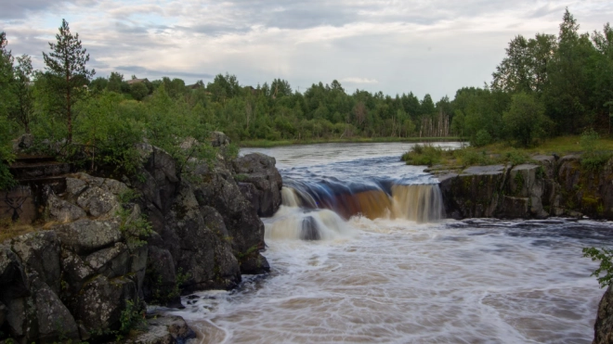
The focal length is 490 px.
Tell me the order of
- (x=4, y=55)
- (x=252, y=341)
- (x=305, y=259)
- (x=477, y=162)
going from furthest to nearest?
(x=477, y=162), (x=305, y=259), (x=4, y=55), (x=252, y=341)

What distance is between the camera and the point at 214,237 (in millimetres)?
14500

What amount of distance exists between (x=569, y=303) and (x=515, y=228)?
10249 mm

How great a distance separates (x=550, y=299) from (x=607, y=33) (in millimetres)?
42396

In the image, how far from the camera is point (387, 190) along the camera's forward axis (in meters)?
27.1

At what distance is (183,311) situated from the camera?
41.8ft

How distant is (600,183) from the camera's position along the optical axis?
25188 millimetres

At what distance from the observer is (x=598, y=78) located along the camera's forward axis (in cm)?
3519

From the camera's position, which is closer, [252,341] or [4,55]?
[252,341]

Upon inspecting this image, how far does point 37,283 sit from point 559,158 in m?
26.5

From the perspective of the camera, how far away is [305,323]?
12.1 metres

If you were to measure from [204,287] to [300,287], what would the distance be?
2822 millimetres

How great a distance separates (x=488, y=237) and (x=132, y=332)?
1609cm

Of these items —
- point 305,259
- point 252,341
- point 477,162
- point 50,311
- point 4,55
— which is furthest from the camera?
point 477,162

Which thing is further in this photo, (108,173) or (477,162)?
(477,162)

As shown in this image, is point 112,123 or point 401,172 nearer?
point 112,123

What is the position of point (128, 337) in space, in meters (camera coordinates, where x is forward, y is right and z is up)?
(10.10, -3.64, -3.39)

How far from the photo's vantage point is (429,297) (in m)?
14.0

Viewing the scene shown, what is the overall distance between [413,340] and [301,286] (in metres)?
4.61

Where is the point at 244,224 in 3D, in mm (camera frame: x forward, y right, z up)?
(16844, -2110, -1808)

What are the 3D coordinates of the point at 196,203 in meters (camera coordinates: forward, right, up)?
(14.88, -3.32, -0.95)

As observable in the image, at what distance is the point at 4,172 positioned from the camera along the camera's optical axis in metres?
10.6

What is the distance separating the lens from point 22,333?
8930mm
